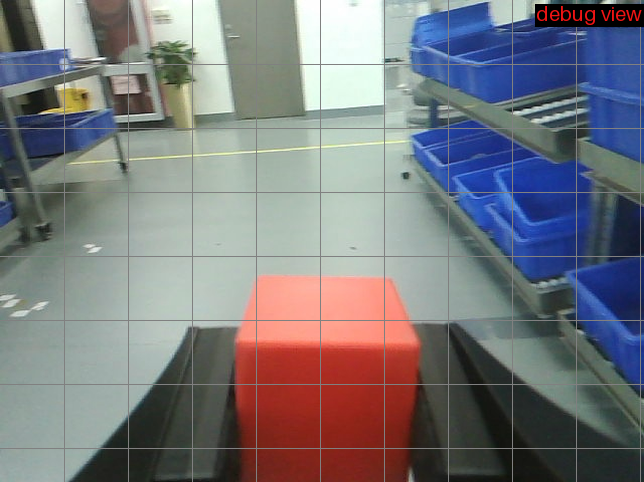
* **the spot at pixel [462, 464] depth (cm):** 7
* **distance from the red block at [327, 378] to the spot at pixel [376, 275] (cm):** 214
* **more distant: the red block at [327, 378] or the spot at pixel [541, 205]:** spot at pixel [541, 205]
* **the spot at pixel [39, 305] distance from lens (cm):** 221
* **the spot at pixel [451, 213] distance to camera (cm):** 278
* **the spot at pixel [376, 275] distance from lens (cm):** 220
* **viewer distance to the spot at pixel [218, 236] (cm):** 275
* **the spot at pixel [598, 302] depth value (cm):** 126
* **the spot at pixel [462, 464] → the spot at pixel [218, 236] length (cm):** 274
